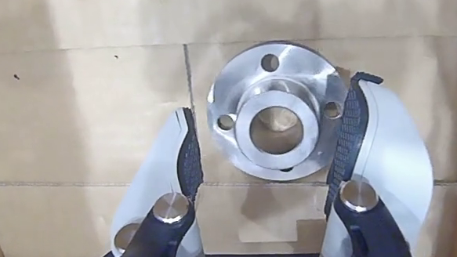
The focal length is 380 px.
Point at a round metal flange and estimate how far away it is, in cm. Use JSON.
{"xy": [276, 102], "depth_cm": 13.5}
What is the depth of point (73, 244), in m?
0.19
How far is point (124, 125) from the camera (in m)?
0.16
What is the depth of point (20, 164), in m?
0.18
